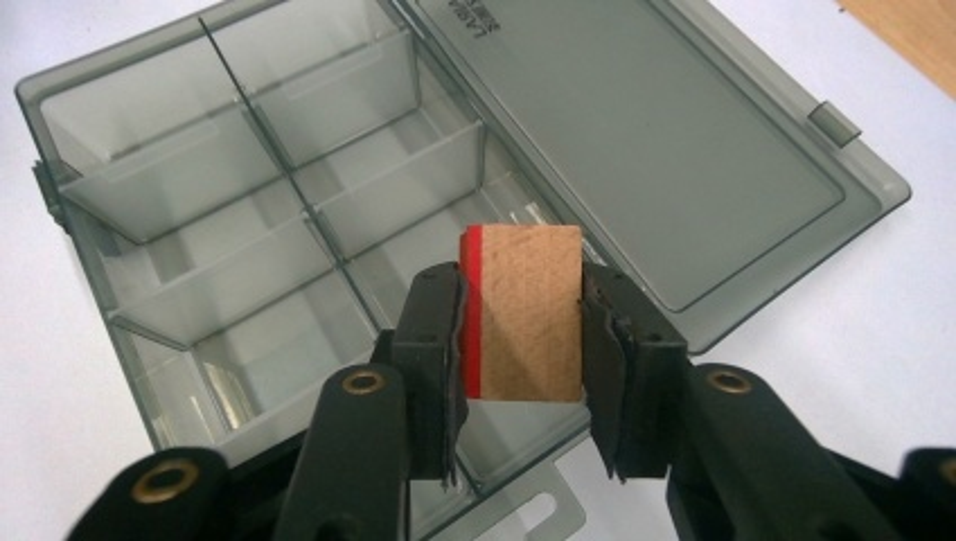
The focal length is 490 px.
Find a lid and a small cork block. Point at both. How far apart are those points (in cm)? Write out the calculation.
Lid: at (718, 176), depth ≈ 20.0 cm
Small cork block: at (519, 262), depth ≈ 8.2 cm
Gap across the image ≈ 9.9 cm
Depth gap = 20.0 - 8.2 = 11.8 cm
Total distance = √(gap across the image² + depth gap²) = √(9.9² + 11.8²) = 15.4 cm
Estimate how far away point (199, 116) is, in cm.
20.9
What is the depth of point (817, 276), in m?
0.192
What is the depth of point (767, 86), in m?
0.216
